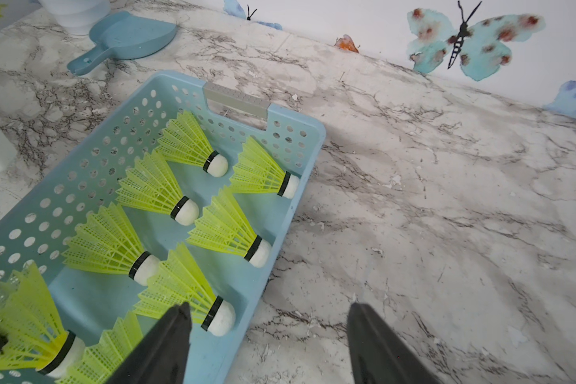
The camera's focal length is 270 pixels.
how far in front of the tool tip is the shuttlecock @ (150, 191), along the approach
Report lengths in cm. Roughly is fine.
~17 centimetres
Looking at the image, does the shuttlecock @ (150, 191) sit to the right of the end effector? Yes or no?
no
